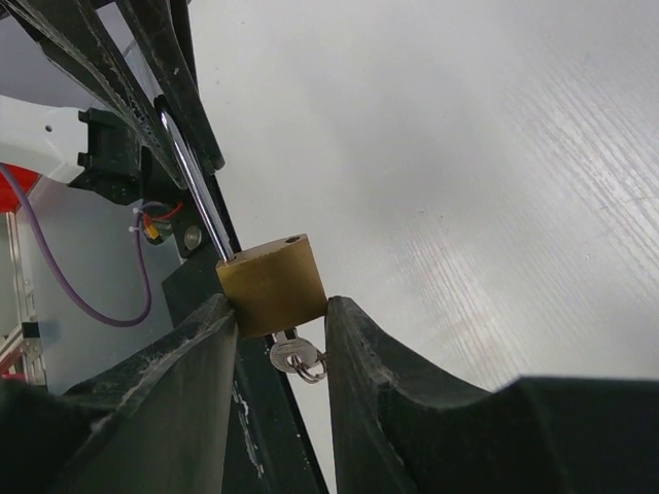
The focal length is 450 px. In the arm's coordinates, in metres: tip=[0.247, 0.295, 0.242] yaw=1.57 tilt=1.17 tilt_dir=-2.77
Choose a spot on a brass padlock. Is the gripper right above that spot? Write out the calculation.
Brass padlock: pixel (269, 277)
Spot straight below the gripper: (487, 309)
Gap right in the image: about 0.006 m (measured in the arm's xy plane; from this camera angle, the point appears left of the landing spot)
Gap up in the image: about 0.006 m
Image right, in the arm's axes = (cos(yaw), sin(yaw)) = (cos(1.57), sin(1.57)) = (0.001, 1.000)
Image up, in the arm's axes = (-sin(yaw), cos(yaw)) = (-1.000, 0.001)
Move = gap right * image right + gap up * image up = 0.006 * (0.001, 1.000) + 0.006 * (-1.000, 0.001) = (-0.006, 0.006) m
Goal = tip + move = (0.247, 0.295) + (-0.006, 0.006) = (0.241, 0.301) m
Distance to move = sqrt((-0.006)^2 + 0.006^2) = 0.008 m
Lined up (within 0.02 m)? 0.008 < 0.02, so yes
